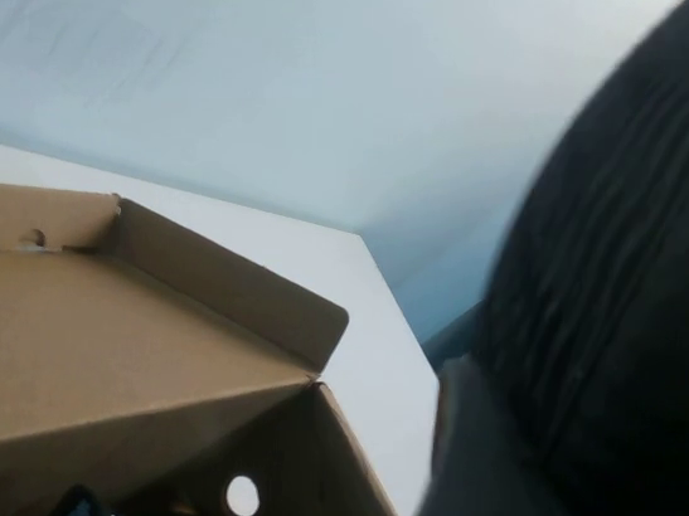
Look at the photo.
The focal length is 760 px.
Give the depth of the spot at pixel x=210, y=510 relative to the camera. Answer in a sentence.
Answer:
From where the picture was taken, the spot at pixel x=210, y=510 is about 480 millimeters away.
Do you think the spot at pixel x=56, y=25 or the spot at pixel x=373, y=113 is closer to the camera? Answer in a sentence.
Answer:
Looking at the spot at pixel x=56, y=25 and the spot at pixel x=373, y=113, the camera sits closer to the spot at pixel x=56, y=25.
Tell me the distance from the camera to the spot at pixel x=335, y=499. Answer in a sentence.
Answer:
The z-distance from the camera to the spot at pixel x=335, y=499 is 440 millimeters.
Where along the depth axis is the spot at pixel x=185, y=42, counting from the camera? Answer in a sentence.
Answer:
Seen from the camera, the spot at pixel x=185, y=42 lies at a depth of 589 millimeters.
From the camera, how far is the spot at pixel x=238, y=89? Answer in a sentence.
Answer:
In this image, the depth of the spot at pixel x=238, y=89 is roughly 656 millimeters.
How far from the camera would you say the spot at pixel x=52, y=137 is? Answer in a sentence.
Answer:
The camera is separated from the spot at pixel x=52, y=137 by 606 millimeters.
